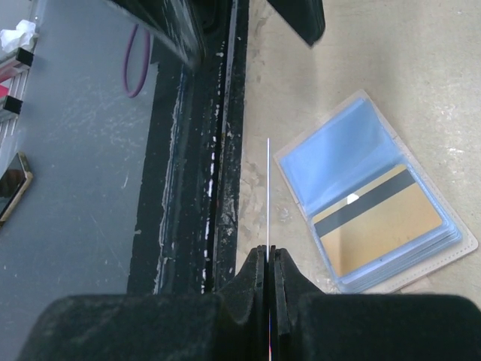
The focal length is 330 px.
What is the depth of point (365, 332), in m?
0.031
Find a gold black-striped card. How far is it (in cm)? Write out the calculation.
Position in the image: (385, 214)
Edges: (326, 251), (423, 192)
Size in the image = sqrt((423 - 326)^2 + (251 - 192)^2) = 114 px
Real size ≈ 8.5 cm
Distance = focal length * real size / size in the image = 330 * 8.5 / 114 = 24.6 cm
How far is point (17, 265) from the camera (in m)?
0.511
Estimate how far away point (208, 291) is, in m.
0.331
